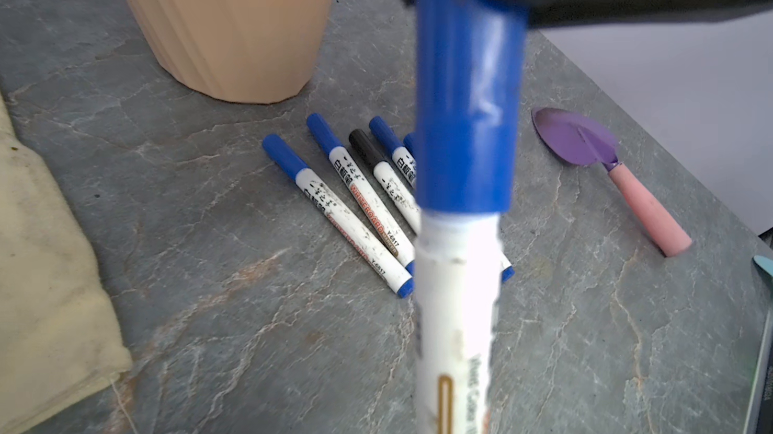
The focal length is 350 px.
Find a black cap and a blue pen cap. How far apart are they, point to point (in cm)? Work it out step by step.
Black cap: pixel (362, 143), depth: about 26.5 cm
Blue pen cap: pixel (282, 154), depth: about 23.3 cm
Offset across the image: about 4.9 cm
Depth offset = 26.5 - 23.3 = 3.2 cm
Straight-line distance = sqrt(offset across the image^2 + depth offset^2) = sqrt(4.9^2 + 3.2^2) = 5.9 cm
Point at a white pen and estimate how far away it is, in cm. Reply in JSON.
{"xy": [313, 186], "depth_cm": 22.7}
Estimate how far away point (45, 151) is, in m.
0.191
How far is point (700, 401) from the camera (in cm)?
27.5
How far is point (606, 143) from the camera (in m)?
0.364
